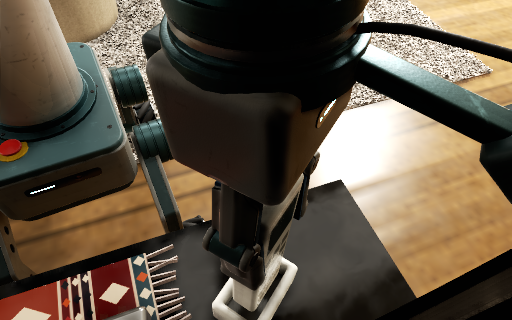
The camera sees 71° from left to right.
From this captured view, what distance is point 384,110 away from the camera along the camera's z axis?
1.271 m

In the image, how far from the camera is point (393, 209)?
40.26 inches

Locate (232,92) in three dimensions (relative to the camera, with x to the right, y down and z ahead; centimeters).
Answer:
(-0.7, -1.9, 10.0)

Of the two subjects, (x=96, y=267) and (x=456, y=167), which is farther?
(x=456, y=167)

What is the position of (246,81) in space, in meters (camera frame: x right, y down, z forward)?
(-0.003, -0.021, 0.097)

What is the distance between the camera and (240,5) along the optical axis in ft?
0.275

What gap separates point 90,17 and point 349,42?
1.493 meters

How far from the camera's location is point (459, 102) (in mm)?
102

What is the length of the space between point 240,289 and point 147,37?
195 millimetres

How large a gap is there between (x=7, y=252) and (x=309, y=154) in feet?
2.202

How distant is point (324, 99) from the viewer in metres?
0.106

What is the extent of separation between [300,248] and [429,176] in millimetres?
891

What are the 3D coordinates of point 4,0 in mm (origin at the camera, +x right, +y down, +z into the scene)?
(-314, -199, 448)

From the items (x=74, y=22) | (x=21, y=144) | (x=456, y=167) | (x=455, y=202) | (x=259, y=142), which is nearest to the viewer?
(x=259, y=142)

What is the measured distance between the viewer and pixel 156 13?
153.8cm

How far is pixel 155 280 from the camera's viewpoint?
0.331m

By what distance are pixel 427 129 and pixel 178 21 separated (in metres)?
1.283

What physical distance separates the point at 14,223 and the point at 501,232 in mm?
1313

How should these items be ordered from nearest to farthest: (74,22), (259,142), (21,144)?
(259,142) < (21,144) < (74,22)

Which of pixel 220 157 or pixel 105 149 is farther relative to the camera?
pixel 105 149

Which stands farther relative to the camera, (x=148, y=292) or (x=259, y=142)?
(x=148, y=292)

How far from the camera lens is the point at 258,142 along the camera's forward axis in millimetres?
105

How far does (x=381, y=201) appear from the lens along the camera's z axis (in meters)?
1.037
